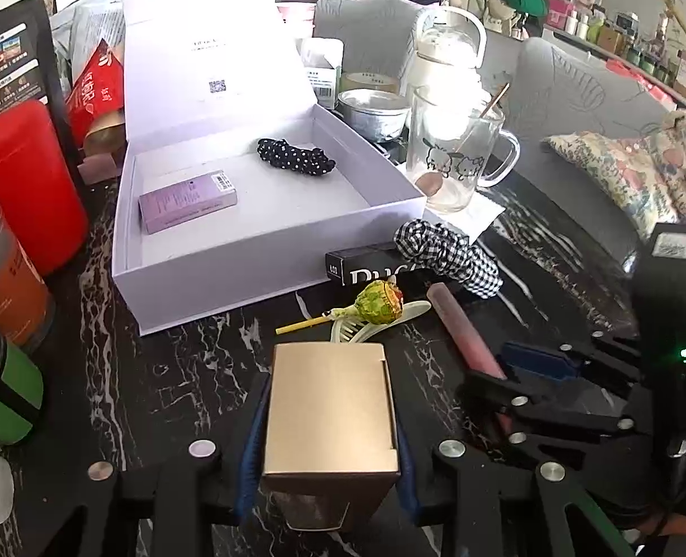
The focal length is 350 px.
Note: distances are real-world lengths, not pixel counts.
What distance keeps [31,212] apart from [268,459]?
280 millimetres

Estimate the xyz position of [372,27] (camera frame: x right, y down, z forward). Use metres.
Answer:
(0.080, -0.602, 0.670)

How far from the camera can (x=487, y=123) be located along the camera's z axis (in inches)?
9.79

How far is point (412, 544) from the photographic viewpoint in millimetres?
139

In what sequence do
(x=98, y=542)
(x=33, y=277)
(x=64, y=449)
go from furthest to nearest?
(x=33, y=277) > (x=64, y=449) > (x=98, y=542)

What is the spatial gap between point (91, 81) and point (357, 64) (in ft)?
2.002

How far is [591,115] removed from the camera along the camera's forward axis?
1.453 ft

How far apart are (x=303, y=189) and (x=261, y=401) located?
268mm

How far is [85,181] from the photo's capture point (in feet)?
1.085

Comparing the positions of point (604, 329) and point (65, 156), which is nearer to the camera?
point (604, 329)

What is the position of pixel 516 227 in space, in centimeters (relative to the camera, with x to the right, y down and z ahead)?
(18.3, -5.5, 33.0)

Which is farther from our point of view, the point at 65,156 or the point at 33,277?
the point at 65,156

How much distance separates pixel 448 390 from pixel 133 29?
21.86 inches

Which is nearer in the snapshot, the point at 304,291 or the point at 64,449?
the point at 64,449

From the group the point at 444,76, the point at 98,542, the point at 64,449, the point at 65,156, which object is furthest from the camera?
the point at 444,76

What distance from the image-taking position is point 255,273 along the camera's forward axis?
222 millimetres

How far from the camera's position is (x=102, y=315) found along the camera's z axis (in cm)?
21.8

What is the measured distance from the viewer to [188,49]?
1.095 feet

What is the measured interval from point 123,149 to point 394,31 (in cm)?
60.8

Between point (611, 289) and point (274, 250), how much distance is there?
0.335m

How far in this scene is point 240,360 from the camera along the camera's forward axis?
20.8 cm

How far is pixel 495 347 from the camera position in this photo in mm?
228

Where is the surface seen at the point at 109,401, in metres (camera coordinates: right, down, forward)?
(-0.149, 0.078, 0.174)
